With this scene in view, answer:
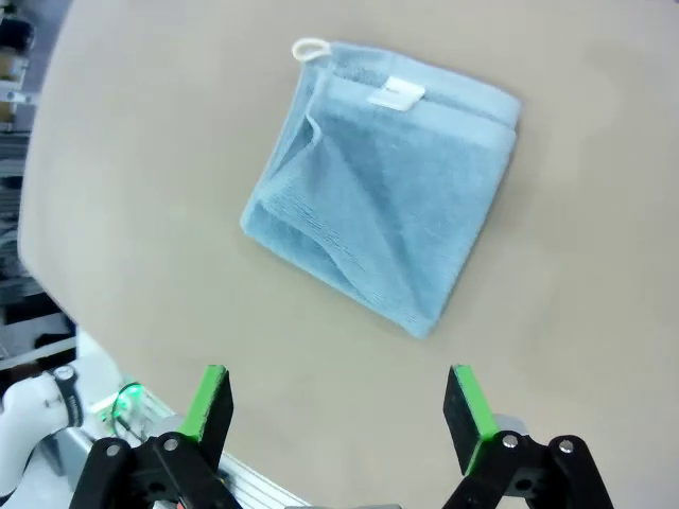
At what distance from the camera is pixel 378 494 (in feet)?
1.061

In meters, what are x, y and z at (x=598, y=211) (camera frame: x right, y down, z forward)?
(0.185, -0.038, 0.232)

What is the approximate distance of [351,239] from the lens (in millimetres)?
302

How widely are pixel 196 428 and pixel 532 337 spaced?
0.794 feet

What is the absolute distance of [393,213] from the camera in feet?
0.934

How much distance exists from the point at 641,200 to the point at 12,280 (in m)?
2.219

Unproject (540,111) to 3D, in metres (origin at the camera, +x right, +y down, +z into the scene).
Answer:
(0.145, -0.111, 0.239)

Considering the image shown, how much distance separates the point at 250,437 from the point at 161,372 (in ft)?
0.455

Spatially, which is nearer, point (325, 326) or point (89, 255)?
point (325, 326)

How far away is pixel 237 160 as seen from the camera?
33.9 centimetres

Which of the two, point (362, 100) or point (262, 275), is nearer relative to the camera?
point (362, 100)

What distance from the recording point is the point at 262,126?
325mm

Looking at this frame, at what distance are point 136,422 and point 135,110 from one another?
59.4 centimetres

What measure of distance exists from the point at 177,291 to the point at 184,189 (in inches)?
4.28

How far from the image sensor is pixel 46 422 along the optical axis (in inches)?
19.47

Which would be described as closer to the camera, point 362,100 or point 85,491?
point 85,491

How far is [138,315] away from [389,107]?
36.8cm

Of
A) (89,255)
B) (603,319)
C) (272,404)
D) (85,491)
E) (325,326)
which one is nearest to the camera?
(85,491)

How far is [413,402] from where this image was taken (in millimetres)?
301

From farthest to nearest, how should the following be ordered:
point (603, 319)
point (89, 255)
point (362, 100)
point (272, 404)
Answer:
1. point (89, 255)
2. point (272, 404)
3. point (362, 100)
4. point (603, 319)

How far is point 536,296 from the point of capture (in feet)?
0.840

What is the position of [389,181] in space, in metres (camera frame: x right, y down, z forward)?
(0.036, -0.061, 0.281)

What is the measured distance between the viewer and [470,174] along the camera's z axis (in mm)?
256
